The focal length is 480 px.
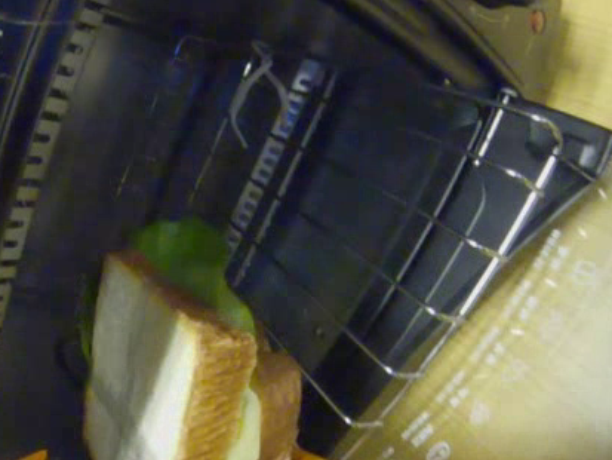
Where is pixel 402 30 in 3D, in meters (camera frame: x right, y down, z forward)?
(0.030, -0.061, 0.119)

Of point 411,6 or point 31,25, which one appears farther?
point 411,6

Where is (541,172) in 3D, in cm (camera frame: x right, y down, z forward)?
(8.3, -2.3, 14.8)

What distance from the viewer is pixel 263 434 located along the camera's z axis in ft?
0.366

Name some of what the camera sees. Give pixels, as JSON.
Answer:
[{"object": "toaster oven", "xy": [234, 98]}]

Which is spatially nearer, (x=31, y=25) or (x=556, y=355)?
(x=31, y=25)

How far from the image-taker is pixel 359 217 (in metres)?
0.194

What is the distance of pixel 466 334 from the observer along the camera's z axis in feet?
0.597

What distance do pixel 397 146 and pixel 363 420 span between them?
0.123 metres

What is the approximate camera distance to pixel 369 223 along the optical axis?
0.191m

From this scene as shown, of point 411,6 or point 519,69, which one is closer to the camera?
point 411,6

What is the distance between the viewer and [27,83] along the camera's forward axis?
0.228 ft

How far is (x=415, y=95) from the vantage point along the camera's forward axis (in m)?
0.174

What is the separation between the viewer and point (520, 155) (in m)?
0.152

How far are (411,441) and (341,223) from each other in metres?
0.109

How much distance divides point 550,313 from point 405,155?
0.289 ft

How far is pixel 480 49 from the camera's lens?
128 millimetres

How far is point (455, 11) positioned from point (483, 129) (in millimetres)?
55
